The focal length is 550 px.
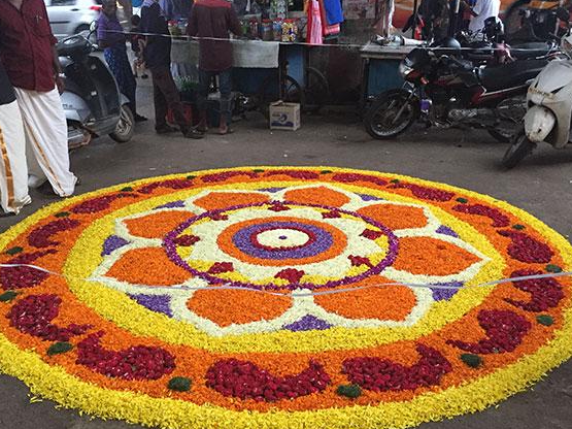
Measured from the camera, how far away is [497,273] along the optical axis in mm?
3246

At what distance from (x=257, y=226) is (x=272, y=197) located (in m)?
0.64

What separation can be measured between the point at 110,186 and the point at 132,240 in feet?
4.79

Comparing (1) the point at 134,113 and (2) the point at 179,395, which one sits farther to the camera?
(1) the point at 134,113

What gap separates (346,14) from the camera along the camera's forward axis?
8.30m

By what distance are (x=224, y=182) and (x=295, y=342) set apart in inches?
103

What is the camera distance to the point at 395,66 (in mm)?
7192

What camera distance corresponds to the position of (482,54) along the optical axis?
649 centimetres

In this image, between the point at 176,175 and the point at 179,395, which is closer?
the point at 179,395

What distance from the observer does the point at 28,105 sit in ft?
14.5

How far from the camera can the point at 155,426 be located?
6.96ft

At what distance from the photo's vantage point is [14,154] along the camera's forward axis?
4.23 meters

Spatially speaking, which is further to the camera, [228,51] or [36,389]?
[228,51]

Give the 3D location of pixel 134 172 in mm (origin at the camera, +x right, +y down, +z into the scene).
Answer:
(-1505, -415, 5416)

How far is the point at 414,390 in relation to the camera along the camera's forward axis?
227 centimetres

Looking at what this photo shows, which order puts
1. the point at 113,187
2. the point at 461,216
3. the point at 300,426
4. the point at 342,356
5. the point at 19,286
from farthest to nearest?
the point at 113,187, the point at 461,216, the point at 19,286, the point at 342,356, the point at 300,426

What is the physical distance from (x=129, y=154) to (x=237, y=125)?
185 centimetres

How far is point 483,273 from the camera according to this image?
10.6ft

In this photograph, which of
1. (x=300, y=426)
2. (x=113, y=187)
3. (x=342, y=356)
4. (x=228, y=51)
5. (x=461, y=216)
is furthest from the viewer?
(x=228, y=51)

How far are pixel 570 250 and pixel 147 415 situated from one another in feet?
9.41

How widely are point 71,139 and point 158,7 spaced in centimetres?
219

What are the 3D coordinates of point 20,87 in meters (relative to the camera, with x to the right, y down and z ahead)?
(-2.13, -1.02, 4.35)

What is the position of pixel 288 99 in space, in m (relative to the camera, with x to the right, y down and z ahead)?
(0.03, -1.64, 7.81)
